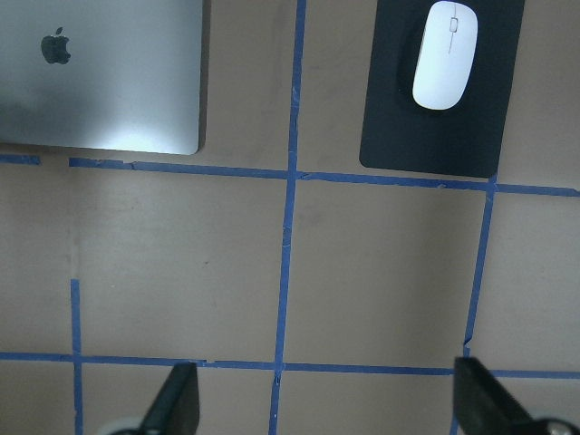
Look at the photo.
Q1. what depth is the spot at pixel (79, 390) at
No need to be exact. Reply in plain English.
A1. Looks like 20 in.

Q2. what is distance of the spot at pixel (456, 171) to the camera
No need to be exact. Reply in plain English.
A2. Looks like 19 in.

Q3. Report the depth value at the spot at pixel (367, 148). No need to be exact. Reply in plain English.
A3. Estimated at 19 in.

Q4. Estimate how far from the lens the spot at pixel (55, 367) is. No need to be exact. Reply in plain English.
A4. 20 in or so.

Q5. How far off is the spot at pixel (231, 305) from whoever took this picture? No need to be exact. Reply in plain English.
A5. Approximately 20 in.

Q6. How far off is the spot at pixel (215, 27) from whoever took this picture? No need to be exact. Reply in plain English.
A6. It's roughly 18 in from the lens.

